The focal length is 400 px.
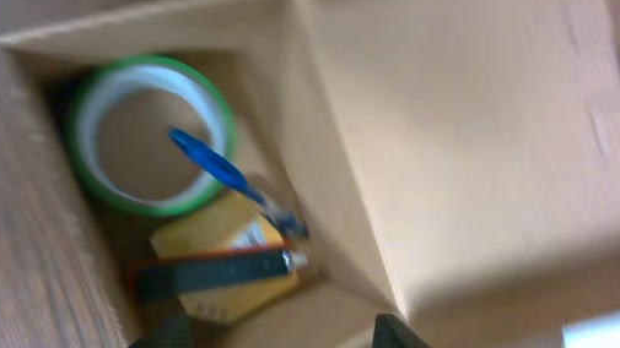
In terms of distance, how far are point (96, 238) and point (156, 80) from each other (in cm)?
10.5

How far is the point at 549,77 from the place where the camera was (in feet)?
0.641

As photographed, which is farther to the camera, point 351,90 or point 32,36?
point 351,90

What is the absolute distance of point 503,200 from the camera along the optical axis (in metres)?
0.204

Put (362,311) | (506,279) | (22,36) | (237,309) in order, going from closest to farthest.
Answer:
(22,36) → (506,279) → (362,311) → (237,309)

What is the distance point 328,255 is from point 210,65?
0.517ft

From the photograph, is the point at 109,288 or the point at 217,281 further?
the point at 217,281

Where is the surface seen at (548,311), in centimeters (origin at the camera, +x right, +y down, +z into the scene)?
(11.1, 6.5, 19.1)

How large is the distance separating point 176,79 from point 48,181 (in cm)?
10.5

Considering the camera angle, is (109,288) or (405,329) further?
(109,288)

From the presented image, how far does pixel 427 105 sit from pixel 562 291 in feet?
0.367

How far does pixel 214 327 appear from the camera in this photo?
270 mm

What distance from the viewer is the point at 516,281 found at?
8.18 inches

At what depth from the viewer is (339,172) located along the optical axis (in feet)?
0.730

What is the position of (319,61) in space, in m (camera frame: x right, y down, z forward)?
(0.005, -0.056, 0.201)

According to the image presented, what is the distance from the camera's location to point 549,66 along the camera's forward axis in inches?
7.67

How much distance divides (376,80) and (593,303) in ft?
0.470

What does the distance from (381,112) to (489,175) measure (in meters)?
0.062

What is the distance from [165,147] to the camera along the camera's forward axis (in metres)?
0.266

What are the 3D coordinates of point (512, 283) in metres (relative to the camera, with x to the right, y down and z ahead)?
(0.103, 0.056, 0.208)

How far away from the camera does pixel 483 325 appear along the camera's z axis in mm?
196

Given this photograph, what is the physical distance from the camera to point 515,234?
205 millimetres

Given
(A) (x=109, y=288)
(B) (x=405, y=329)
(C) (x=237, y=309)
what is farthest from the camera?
(C) (x=237, y=309)
